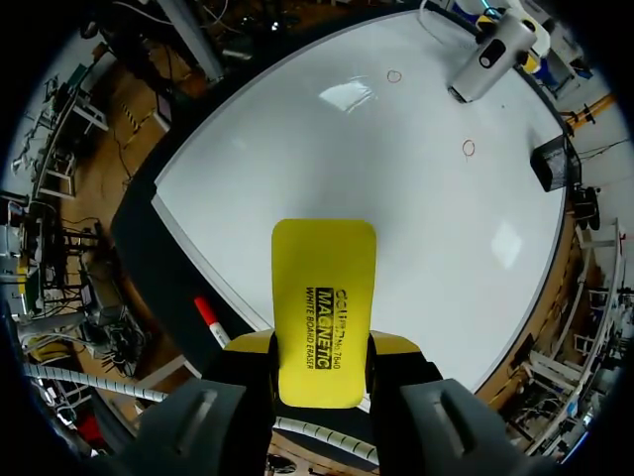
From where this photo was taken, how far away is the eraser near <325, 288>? About 95 mm
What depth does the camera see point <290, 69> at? About 236 mm
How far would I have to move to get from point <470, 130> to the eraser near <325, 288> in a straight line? About 319 mm
